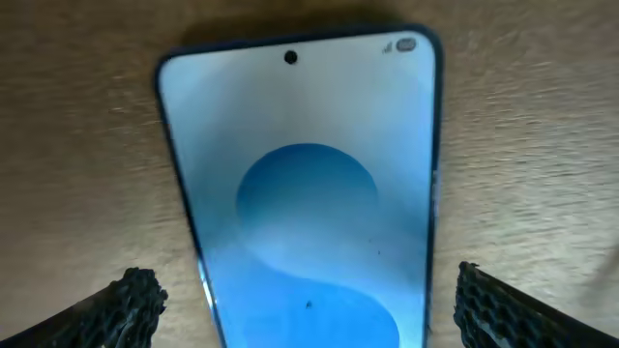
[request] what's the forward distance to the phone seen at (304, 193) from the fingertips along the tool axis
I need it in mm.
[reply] 11mm
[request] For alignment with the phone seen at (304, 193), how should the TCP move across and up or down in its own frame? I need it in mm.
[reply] left by 1mm / up by 26mm
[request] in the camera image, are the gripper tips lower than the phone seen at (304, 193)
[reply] yes
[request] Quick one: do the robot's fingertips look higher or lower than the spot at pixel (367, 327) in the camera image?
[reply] higher
